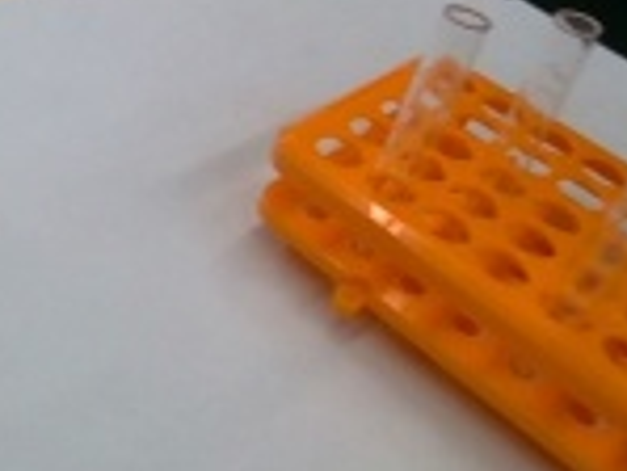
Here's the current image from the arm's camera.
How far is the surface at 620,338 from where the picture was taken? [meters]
The z-distance from the camera to the surface at 620,338 is 0.314 meters.

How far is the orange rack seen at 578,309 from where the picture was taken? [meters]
The z-distance from the camera to the orange rack seen at 578,309 is 0.318 meters.

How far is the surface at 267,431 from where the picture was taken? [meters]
The z-distance from the camera to the surface at 267,431 is 0.302 meters.

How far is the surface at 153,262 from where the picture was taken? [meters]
The z-distance from the camera to the surface at 153,262 is 0.337 meters.

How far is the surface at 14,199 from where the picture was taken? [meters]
The z-distance from the camera to the surface at 14,199 is 0.333 meters.

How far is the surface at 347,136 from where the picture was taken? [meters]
The z-distance from the camera to the surface at 347,136 is 0.348 meters.

